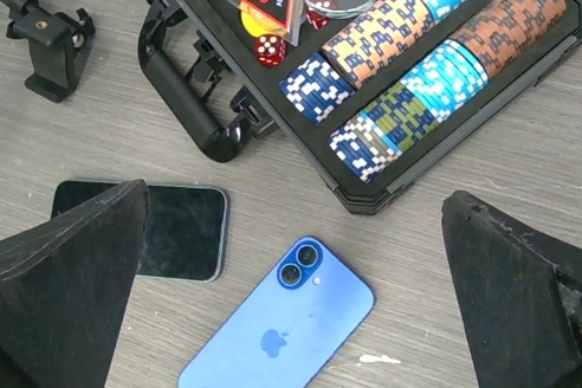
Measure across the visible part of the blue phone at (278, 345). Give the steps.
True span ~ 7.1 cm
Endpoints: (236, 308), (313, 376)
Span in the image = sqrt((313 - 236)**2 + (376 - 308)**2) = 103 px
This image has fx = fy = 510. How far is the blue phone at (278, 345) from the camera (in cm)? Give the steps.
Depth = focal length * true span / span in the image = 510 * 7.1 / 103 = 35.2 cm
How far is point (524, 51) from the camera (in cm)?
33.1
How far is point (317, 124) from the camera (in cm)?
34.4
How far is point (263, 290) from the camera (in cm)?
37.0
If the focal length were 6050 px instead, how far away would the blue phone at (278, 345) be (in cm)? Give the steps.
Depth = focal length * true span / span in the image = 6050 * 7.1 / 103 = 417.0 cm
